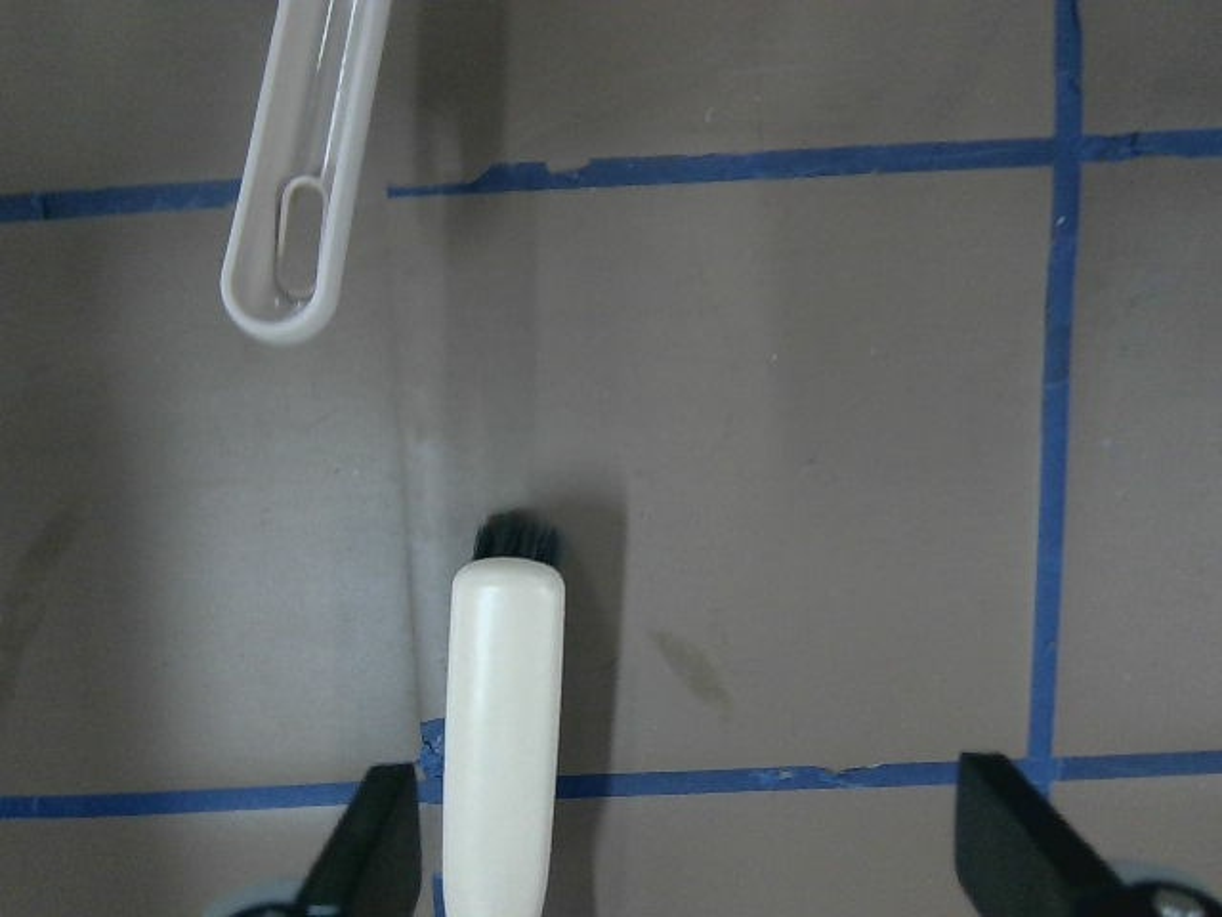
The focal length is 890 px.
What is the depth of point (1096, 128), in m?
0.34
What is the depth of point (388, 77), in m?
0.34
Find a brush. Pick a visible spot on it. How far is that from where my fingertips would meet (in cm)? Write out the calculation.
Where the fingertips would meet: at (680, 778), depth ≈ 16.0 cm
Brush: at (506, 600), depth ≈ 31.6 cm
Forward = object depth - fingertip depth = 31.6 - 16.0 = 15.6 cm
Right of the fingertips ≈ -5.0 cm
Down from the fingertips ≈ -0.7 cm
Straight-line distance = √(forward² + right² + down²) = √(15.6² + (-5.0)² + (-0.7)²) = 16.4 cm
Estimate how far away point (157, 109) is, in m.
0.34
